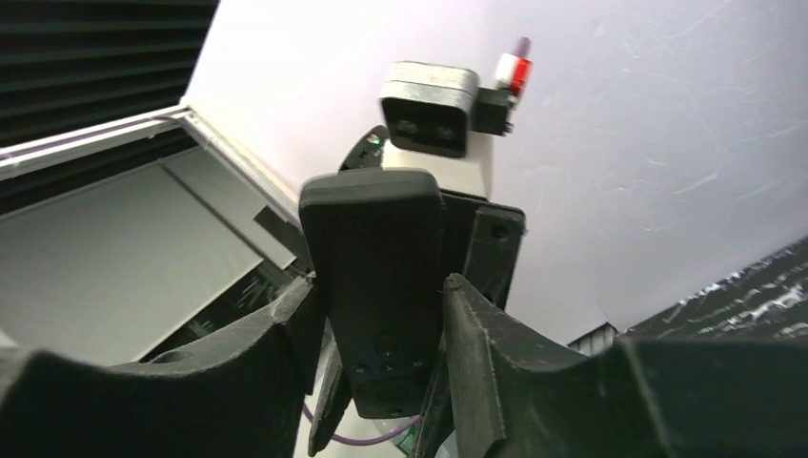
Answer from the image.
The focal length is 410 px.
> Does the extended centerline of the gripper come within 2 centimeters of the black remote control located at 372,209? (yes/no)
No.
